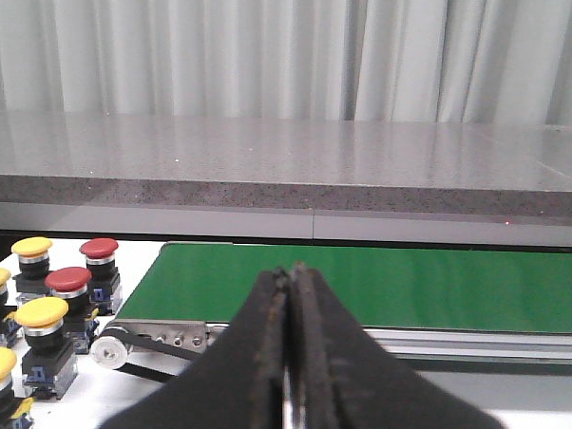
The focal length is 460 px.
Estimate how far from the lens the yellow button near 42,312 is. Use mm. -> 373 millimeters
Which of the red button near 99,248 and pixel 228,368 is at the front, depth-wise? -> pixel 228,368
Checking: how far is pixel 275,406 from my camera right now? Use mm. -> 68 millimeters
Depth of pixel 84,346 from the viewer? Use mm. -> 442 millimeters
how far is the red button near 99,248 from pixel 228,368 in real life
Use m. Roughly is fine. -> 0.46 meters
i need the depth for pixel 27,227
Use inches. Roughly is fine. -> 28 inches
